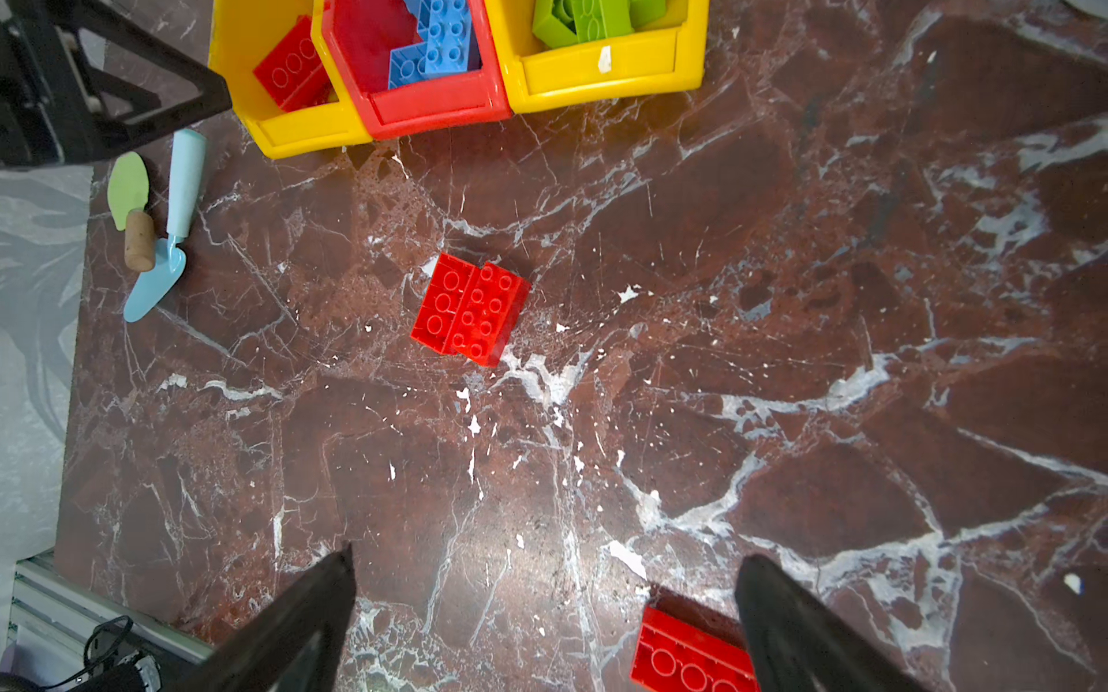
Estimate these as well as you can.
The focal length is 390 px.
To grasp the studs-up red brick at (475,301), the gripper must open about 7.1cm.
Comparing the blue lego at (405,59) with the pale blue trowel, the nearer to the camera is the blue lego.
